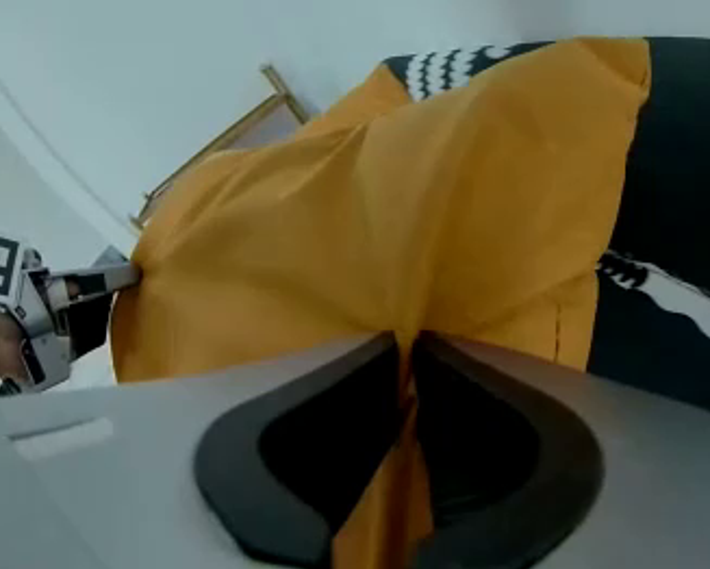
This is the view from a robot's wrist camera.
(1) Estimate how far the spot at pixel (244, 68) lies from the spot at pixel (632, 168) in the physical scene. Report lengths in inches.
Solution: 52.0 in
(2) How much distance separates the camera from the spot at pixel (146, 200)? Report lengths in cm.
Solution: 121.1 cm
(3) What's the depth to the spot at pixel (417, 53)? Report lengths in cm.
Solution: 53.7 cm
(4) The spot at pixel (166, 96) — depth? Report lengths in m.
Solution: 1.045 m
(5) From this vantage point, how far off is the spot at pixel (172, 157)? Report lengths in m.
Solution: 1.177 m
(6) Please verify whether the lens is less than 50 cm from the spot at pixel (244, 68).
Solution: no
